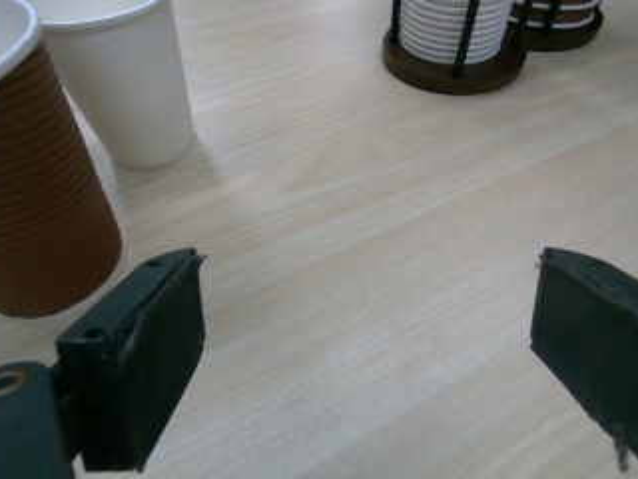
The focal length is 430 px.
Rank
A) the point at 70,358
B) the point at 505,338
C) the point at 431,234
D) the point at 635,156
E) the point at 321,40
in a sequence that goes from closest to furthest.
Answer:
the point at 70,358
the point at 505,338
the point at 431,234
the point at 635,156
the point at 321,40

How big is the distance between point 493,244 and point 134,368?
18.5cm

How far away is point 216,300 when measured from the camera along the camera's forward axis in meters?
0.197

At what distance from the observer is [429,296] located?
0.194 meters

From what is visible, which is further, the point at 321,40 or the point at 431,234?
the point at 321,40

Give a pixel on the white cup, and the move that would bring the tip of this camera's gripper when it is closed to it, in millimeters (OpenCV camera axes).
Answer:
(128, 80), offset (-107, -84, 101)

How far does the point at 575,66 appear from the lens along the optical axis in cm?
31.9

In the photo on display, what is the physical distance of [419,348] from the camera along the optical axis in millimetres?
178

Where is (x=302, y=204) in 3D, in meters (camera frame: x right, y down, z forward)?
(-0.009, -0.019, 0.235)

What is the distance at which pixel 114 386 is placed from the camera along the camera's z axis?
65 millimetres

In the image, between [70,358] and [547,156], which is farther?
[547,156]

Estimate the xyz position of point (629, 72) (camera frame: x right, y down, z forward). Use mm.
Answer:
(231, -124, 312)

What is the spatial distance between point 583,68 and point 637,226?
16.4 centimetres

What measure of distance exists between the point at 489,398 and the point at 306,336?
0.076m

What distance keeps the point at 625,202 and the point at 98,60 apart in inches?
10.84

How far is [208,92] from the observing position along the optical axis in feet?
1.019

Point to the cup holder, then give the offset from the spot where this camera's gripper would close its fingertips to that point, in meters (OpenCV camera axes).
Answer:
(455, 80), offset (0.079, -0.114, 0.178)

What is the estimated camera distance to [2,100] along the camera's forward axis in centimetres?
12.9

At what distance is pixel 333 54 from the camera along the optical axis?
34.0 centimetres
